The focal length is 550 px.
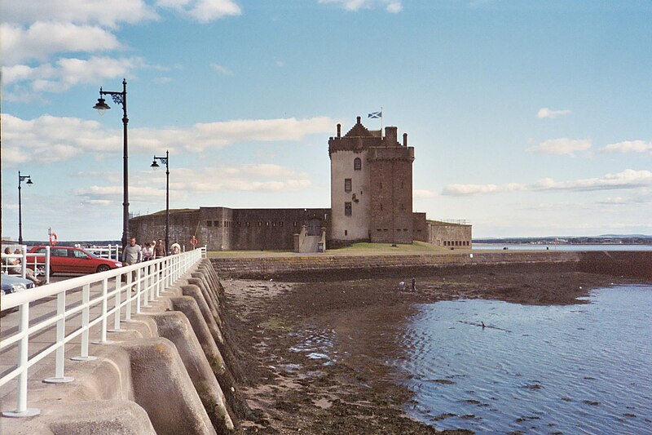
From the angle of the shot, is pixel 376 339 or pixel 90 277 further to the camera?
pixel 376 339

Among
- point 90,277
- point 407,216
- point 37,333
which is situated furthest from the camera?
point 407,216

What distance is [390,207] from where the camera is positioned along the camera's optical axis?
60.7m

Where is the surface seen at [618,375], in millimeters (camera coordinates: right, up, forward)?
(7871, -4259, 14883)

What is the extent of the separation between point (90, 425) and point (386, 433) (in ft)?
23.1

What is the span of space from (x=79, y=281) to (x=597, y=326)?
76.3 feet

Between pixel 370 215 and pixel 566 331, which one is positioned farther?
pixel 370 215

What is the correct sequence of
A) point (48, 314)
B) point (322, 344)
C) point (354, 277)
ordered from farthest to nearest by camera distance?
point (354, 277), point (322, 344), point (48, 314)

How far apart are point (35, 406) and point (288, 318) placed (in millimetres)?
19633

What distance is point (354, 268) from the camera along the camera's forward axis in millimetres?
44594

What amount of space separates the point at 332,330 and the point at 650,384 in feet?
34.5

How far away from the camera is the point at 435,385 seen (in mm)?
13469

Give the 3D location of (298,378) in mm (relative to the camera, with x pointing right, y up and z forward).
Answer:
(-668, -3928, 13516)

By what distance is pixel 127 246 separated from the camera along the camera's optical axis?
643 inches

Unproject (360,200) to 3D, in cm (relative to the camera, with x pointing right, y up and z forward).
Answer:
(391, 193, 6231)

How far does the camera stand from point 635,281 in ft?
160

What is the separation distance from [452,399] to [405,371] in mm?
2395

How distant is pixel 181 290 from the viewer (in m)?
12.8

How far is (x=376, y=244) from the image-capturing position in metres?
59.3

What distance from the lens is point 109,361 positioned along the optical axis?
5363mm

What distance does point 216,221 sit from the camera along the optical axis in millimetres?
60344

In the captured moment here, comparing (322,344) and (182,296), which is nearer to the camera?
(182,296)

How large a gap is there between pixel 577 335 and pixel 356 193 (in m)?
42.5
